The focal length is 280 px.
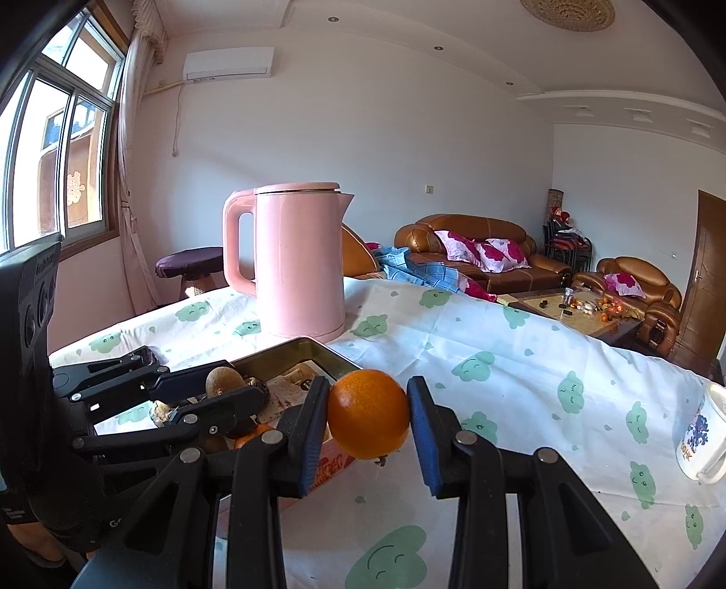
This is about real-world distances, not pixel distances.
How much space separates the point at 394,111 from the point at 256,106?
1.354 m

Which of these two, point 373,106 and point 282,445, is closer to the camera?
point 282,445

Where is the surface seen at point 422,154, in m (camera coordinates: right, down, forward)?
(0.597, -1.671, 2.578)

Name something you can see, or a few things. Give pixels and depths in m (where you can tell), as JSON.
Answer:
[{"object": "orange", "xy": [369, 412], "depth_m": 0.103}, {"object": "kiwi", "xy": [220, 379], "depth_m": 0.140}, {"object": "white mug", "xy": [700, 437]}, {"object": "cloud-print tablecloth", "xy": [521, 371], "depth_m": 0.330}]

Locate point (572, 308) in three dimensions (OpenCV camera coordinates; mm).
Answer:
(1381, -25, 1492)

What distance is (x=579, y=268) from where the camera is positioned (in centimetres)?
303.0

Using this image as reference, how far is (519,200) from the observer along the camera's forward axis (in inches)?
130.24

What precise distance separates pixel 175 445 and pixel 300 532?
124mm

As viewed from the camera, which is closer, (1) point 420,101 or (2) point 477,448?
(2) point 477,448

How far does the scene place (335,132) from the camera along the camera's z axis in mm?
2178

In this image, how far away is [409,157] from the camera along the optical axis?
2.542m

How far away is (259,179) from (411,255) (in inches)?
59.03

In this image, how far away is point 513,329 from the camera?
36.6cm

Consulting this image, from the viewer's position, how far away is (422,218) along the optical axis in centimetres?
284.0

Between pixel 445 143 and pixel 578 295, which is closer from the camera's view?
pixel 578 295

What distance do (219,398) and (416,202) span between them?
294.7 cm

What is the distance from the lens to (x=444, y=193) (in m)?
2.841

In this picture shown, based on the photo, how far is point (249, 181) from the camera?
2.064 m
